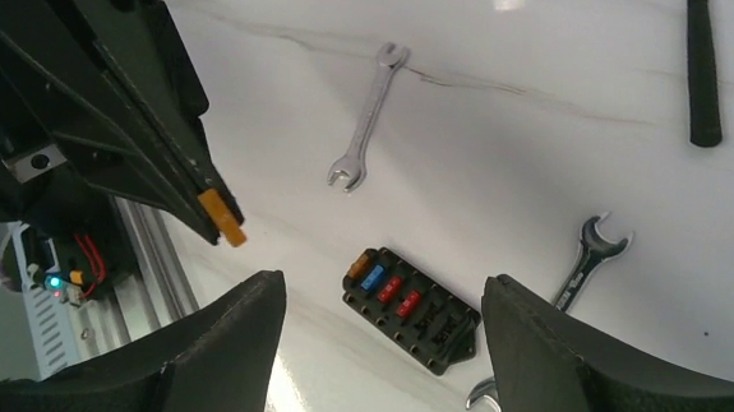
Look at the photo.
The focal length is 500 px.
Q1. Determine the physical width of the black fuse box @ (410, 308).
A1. 5.0 centimeters

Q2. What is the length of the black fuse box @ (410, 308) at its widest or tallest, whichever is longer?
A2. 10.5 centimeters

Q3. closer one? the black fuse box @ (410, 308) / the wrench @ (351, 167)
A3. the black fuse box

